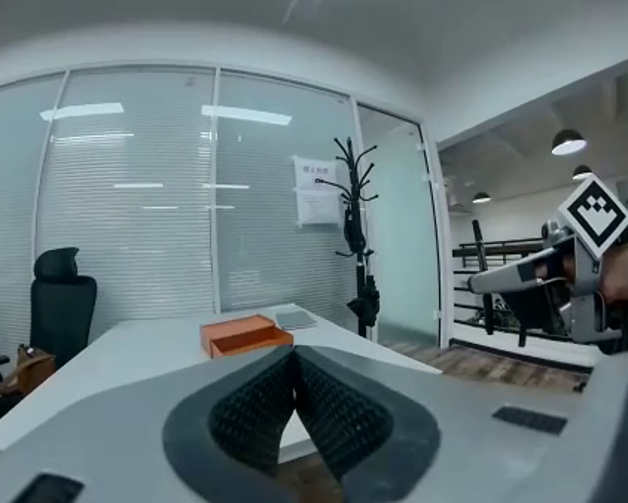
Question: depth from camera for the orange box at (243,334)
Answer: Approx. 0.72 m

Question: Say which is nearer to the lens: pixel (435,75) or pixel (494,188).
Answer: Pixel (435,75)

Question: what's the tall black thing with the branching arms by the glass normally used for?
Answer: hanging coats and bags

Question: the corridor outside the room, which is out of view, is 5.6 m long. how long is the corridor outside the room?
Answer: 5.6 m

Question: Tell me how far into the scene pixel (479,116) sits, measured from the camera.
Answer: Approx. 1.72 m

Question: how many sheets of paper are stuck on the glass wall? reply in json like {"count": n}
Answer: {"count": 2}

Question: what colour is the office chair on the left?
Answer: the office chair is black.

Question: Depth reading at pixel (456,268)?
Answer: Approx. 2.30 m

